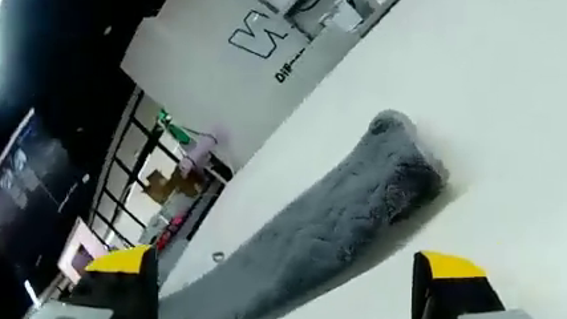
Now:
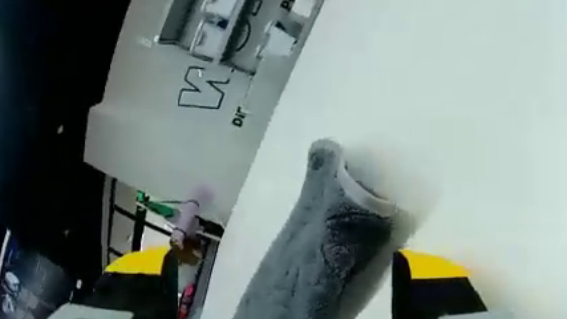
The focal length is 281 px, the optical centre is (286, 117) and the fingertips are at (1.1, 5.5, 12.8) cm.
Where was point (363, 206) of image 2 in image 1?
[429, 163]
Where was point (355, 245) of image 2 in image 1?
[411, 193]
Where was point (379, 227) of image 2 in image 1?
[431, 187]
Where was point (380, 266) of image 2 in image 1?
[418, 222]
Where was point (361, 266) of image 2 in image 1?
[406, 215]
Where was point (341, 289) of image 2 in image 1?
[385, 229]
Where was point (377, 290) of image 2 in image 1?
[411, 241]
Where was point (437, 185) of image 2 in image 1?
[482, 167]
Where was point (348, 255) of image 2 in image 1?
[403, 199]
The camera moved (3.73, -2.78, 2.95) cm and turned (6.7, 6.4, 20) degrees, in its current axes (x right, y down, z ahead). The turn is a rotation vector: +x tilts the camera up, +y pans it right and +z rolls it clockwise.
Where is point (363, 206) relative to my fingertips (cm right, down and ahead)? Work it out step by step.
Same point in image 1: (429, 163)
Lens distortion: too large to triangulate
Depth by eye: about 15.4 cm
Right of the camera: about 4.5 cm
Down from the camera: about 5.2 cm
Offset = (right, down, depth) - fingertips = (4.5, 5.2, 15.4) - (1.1, 5.5, 12.8) = (3.4, -0.3, 2.6) cm
Is that point where the fingertips would close? no
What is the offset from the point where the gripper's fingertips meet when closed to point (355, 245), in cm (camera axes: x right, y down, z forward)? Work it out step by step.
Same point in image 1: (411, 193)
Lens distortion: too large to triangulate
Depth by eye: about 15.4 cm
Right of the camera: about 4.2 cm
Down from the camera: about 7.7 cm
Offset = (right, down, depth) - fingertips = (4.2, 7.7, 15.4) - (1.1, 5.5, 12.8) = (3.1, 2.2, 2.6) cm
Is that point where the fingertips would close? no
